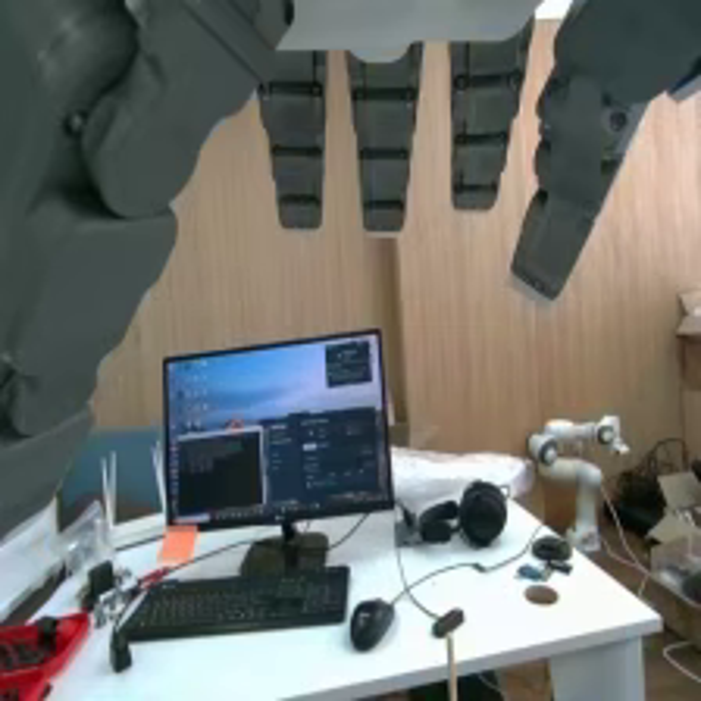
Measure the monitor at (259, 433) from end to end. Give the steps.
Physical span: about 52.7 cm
Opposite edges: (168, 442), (386, 421)
Span in the image = sqrt((386 - 168)^2 + (442 - 421)^2) = 219 px
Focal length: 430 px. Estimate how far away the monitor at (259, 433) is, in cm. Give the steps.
Depth = focal length * physical span / span in the image = 430 * 52.7 / 219 = 103.5 cm
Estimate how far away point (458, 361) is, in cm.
257.0
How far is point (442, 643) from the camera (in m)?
0.703
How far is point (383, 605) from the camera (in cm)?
75.9
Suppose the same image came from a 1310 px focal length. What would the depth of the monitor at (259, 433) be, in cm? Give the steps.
Depth = focal length * physical span / span in the image = 1310 * 52.7 / 219 = 315.2 cm
